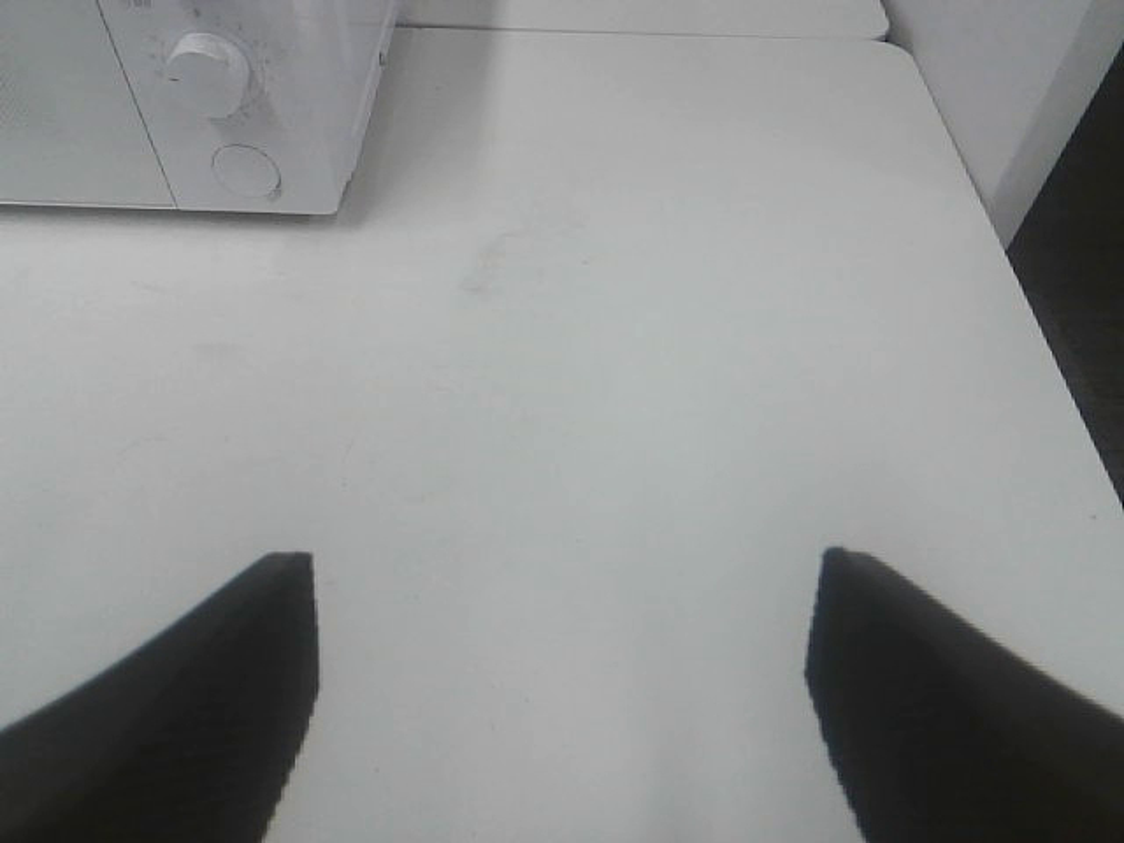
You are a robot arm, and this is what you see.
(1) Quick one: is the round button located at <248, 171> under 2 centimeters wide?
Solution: no
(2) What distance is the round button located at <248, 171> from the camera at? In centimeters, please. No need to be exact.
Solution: 49
